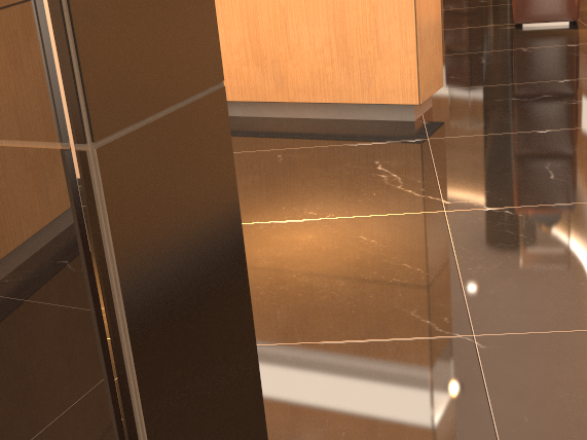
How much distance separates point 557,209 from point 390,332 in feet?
3.67

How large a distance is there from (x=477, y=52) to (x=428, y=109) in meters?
1.49

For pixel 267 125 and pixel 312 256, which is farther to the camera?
pixel 267 125

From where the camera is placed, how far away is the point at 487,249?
124 inches

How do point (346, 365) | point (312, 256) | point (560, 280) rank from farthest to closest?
point (312, 256) → point (560, 280) → point (346, 365)

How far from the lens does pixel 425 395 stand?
2.34m

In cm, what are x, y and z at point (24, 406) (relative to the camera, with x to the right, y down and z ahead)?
(-36, 25, 122)

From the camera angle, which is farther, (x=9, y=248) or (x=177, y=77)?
(x=177, y=77)

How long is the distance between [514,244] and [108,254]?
6.78 feet

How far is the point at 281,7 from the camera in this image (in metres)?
4.82

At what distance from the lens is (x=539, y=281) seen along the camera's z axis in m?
2.89

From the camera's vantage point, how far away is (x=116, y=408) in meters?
1.48

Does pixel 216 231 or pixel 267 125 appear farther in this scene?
pixel 267 125

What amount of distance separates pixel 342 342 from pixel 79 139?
4.78 ft

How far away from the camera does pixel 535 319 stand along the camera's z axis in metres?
2.66

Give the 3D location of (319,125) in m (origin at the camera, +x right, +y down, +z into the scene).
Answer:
(0.14, -0.50, 4.88)

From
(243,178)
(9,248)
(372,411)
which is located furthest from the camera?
(243,178)

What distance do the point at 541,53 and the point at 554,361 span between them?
157 inches

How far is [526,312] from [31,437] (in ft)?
5.94

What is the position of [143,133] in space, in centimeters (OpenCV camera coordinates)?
(-24, -14, 145)

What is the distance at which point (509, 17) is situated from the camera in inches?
293

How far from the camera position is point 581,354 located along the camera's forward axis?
2459 mm

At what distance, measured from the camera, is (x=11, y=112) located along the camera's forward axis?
1182 mm
